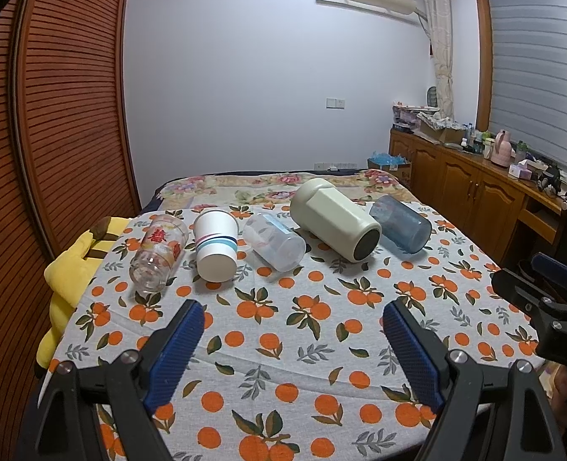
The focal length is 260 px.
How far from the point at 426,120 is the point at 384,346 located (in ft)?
6.559

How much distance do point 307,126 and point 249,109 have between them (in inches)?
21.36

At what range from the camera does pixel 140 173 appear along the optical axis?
2169 millimetres

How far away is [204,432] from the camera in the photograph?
160 mm

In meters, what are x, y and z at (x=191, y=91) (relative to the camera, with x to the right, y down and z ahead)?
(-0.800, -1.190, 1.882)

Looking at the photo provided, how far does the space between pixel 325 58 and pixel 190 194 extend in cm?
168.6

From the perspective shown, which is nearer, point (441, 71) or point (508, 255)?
point (508, 255)

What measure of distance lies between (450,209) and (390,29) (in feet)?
5.863

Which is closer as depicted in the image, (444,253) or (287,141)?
(444,253)

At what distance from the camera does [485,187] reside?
1212 mm

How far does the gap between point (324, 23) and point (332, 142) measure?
1.167m

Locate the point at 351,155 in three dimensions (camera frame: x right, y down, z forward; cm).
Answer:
(65.9, -73.6, 237.8)

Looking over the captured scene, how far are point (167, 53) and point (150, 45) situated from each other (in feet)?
0.637

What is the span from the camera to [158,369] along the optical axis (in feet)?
0.221

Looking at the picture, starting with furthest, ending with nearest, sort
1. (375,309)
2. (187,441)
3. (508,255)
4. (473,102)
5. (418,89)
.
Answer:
(418,89) → (473,102) → (508,255) → (375,309) → (187,441)

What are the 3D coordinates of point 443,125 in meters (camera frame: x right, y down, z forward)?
(1.206, -0.810, 1.564)

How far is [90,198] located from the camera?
809mm

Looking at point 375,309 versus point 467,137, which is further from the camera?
point 467,137

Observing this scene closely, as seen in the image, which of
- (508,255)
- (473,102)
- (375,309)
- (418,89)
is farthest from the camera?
(418,89)

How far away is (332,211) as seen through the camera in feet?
1.212

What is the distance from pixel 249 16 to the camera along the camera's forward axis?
1605 mm

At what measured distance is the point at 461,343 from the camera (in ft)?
0.752

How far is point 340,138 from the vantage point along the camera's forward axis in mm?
2282
